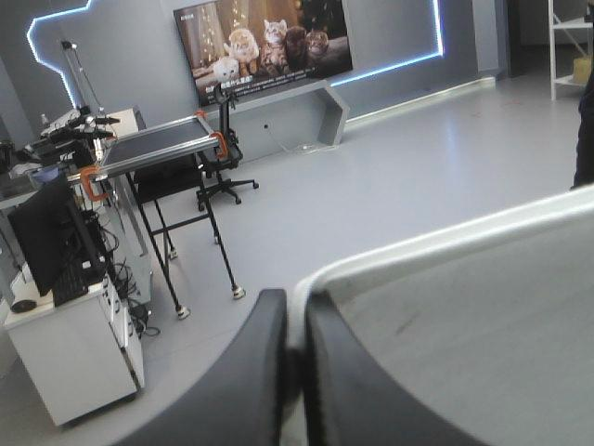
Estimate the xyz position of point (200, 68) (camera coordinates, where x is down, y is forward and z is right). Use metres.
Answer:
(-1.356, 4.731, -0.955)

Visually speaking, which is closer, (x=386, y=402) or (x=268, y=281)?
(x=386, y=402)

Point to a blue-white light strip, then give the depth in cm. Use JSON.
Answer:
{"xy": [398, 66], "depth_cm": 533.4}

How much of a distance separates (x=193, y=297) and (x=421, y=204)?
5.892 feet

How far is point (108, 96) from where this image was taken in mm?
4622

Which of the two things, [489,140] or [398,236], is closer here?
[398,236]

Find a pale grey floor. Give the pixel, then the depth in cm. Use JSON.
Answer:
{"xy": [418, 177], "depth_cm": 393.7}

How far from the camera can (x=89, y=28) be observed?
4382mm

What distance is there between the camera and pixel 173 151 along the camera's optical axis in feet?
7.83

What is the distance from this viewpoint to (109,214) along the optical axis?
2.97 m

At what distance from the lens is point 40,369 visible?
6.941ft

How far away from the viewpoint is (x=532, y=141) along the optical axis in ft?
13.29

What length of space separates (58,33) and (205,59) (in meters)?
1.35

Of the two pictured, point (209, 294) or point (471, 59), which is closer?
point (209, 294)

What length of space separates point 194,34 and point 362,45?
1.82 m

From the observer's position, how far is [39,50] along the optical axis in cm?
430.9

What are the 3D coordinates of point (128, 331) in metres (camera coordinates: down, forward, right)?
(0.719, 2.534, -0.901)

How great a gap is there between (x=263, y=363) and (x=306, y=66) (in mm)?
5115

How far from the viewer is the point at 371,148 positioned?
5.04 meters
